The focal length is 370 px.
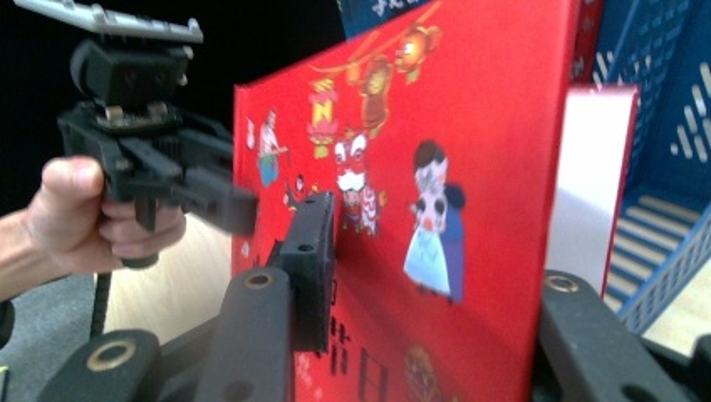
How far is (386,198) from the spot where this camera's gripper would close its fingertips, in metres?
0.009

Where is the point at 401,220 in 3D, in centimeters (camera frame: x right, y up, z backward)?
(1.3, -0.5, -10.0)

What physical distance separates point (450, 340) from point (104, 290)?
0.486 m

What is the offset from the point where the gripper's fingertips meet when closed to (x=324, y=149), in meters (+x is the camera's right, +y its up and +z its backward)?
(-0.020, 0.025, -0.021)

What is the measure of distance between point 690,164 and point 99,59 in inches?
18.79

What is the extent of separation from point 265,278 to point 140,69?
0.665 ft

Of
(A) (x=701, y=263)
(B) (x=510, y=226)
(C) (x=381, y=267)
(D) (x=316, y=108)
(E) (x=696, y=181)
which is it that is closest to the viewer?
(B) (x=510, y=226)

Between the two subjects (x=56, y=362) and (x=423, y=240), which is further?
(x=56, y=362)

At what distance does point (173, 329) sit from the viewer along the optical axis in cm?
36.7

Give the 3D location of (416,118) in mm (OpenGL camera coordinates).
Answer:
(16, 22, -96)

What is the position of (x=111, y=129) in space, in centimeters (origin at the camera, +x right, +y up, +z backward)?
(-13.6, 4.0, -20.3)

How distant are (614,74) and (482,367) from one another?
27.1cm

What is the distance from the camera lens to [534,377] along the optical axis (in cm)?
6.3

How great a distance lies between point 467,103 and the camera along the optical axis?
0.083 meters

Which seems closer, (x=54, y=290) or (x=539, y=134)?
(x=539, y=134)

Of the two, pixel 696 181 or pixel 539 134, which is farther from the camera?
pixel 696 181

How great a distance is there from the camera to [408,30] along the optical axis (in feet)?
0.319

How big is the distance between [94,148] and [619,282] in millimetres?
392

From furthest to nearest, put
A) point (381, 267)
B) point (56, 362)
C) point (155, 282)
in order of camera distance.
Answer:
point (56, 362)
point (155, 282)
point (381, 267)

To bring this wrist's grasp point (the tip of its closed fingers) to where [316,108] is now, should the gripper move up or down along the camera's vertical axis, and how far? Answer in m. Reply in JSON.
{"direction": "up", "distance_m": 0.042}

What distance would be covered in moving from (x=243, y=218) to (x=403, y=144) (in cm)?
10.5

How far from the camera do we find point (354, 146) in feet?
0.390

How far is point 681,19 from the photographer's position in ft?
0.933

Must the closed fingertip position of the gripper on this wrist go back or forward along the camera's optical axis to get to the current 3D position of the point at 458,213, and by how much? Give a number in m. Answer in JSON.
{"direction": "back", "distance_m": 0.033}

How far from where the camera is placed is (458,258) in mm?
77

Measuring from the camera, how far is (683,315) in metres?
0.277

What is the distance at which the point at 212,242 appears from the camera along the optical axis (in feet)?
1.536
